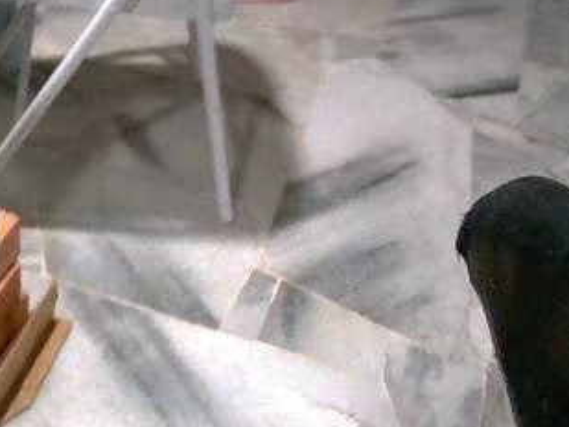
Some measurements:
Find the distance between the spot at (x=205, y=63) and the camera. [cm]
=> 96.4
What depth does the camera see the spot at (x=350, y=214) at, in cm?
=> 127.6
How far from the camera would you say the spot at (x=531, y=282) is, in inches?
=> 3.6
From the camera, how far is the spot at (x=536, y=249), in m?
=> 0.090
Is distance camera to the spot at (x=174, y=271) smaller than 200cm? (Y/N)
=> Y
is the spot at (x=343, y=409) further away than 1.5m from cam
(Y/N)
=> N
